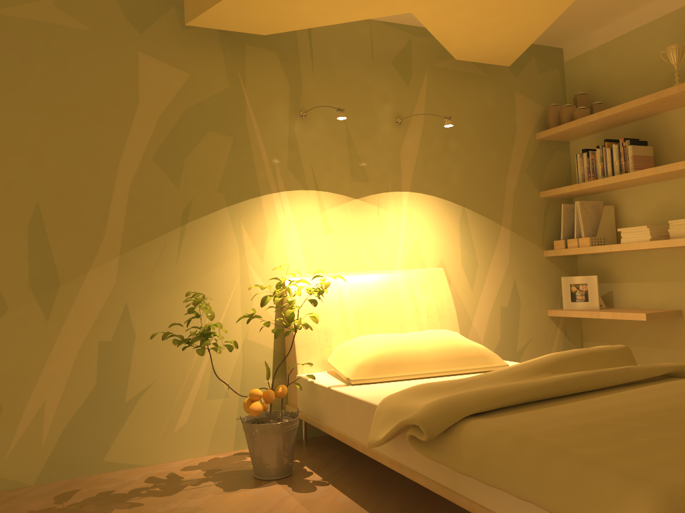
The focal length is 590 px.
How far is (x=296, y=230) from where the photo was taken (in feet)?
10.7

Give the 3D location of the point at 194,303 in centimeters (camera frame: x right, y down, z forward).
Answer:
(-59, 19, 238)

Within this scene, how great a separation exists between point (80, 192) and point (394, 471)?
6.40 ft

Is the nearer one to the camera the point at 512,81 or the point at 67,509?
the point at 67,509

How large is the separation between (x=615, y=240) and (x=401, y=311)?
1530 millimetres

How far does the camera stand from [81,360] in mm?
2790

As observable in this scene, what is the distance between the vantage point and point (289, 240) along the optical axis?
325cm

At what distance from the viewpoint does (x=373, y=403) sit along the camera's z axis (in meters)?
2.24

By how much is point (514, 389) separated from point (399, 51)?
2.43 meters

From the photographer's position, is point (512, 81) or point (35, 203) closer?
point (35, 203)

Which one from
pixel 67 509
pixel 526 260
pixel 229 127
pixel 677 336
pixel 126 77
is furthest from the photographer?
pixel 526 260

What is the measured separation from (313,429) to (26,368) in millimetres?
1459

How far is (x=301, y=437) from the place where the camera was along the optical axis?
3217 mm

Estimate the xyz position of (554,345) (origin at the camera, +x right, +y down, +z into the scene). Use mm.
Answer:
(1426, 602, 3996)

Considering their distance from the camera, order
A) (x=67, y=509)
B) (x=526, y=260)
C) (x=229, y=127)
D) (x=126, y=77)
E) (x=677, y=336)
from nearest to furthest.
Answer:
1. (x=67, y=509)
2. (x=126, y=77)
3. (x=229, y=127)
4. (x=677, y=336)
5. (x=526, y=260)

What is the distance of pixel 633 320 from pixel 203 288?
265 centimetres

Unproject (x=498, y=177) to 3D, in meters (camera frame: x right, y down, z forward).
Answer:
(1.02, -0.52, 3.88)

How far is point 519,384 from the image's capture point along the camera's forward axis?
74.6 inches

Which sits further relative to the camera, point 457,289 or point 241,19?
point 457,289

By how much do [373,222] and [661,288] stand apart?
177 centimetres

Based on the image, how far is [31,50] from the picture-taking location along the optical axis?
9.11 feet

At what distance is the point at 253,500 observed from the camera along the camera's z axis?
235 centimetres

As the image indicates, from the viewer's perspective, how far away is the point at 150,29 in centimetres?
301
